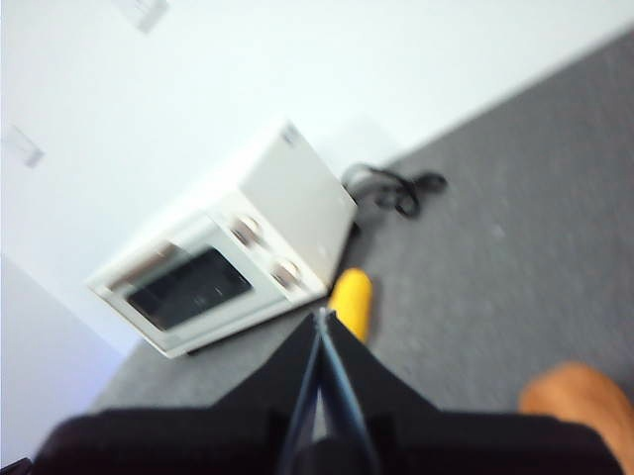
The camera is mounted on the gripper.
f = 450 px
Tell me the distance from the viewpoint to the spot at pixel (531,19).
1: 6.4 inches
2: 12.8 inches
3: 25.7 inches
3: 25.7 inches
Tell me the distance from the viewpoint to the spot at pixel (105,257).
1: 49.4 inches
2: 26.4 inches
1: 49.4 inches
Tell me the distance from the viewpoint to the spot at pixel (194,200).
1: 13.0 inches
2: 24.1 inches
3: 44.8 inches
2: 24.1 inches
